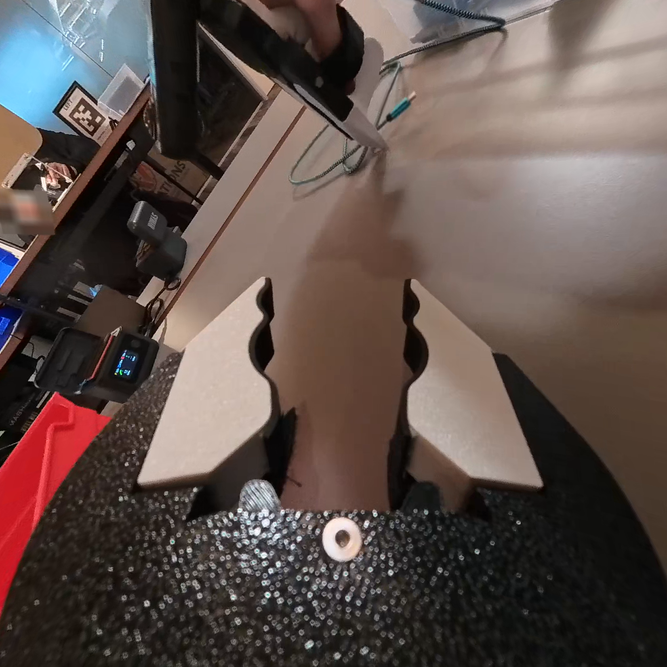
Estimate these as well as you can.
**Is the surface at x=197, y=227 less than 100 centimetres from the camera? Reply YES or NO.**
YES

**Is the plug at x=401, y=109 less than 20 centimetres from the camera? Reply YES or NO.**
NO

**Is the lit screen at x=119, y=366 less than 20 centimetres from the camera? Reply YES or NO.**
NO

